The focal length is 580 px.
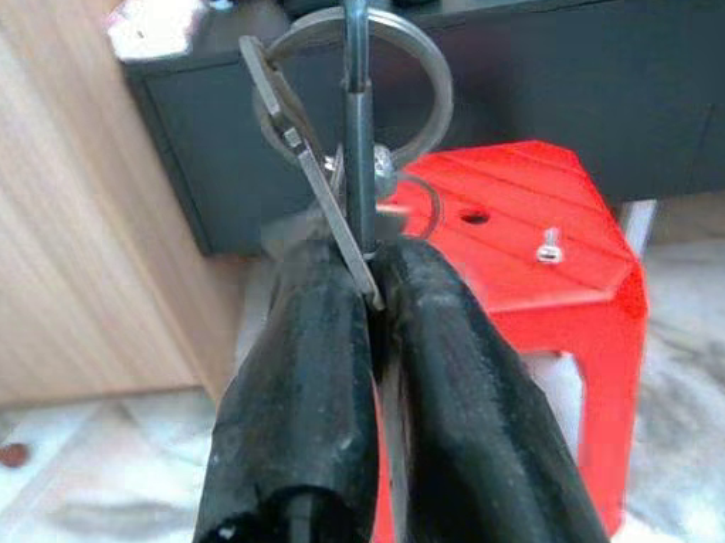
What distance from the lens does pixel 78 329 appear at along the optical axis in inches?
31.37

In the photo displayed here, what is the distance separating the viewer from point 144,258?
71.9 cm

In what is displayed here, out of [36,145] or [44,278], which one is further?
[44,278]

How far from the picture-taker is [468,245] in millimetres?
543

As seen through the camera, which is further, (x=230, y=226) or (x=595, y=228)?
(x=230, y=226)

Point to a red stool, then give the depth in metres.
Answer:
(542, 289), 0.495 metres

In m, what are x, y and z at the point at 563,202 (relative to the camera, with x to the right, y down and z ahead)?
(0.197, -0.069, 0.571)

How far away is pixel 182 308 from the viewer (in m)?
0.82

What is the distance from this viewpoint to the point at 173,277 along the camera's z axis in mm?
801

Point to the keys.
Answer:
(349,136)

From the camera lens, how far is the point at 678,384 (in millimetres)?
914

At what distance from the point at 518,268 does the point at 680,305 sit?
650 millimetres

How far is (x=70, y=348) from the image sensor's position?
82.5 cm

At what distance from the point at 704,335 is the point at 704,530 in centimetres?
32.9

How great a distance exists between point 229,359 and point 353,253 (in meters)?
0.96

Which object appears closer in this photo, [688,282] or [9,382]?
[9,382]

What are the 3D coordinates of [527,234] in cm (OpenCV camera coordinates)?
(15.2, -3.5, 54.3)

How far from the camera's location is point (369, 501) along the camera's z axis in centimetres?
6.2
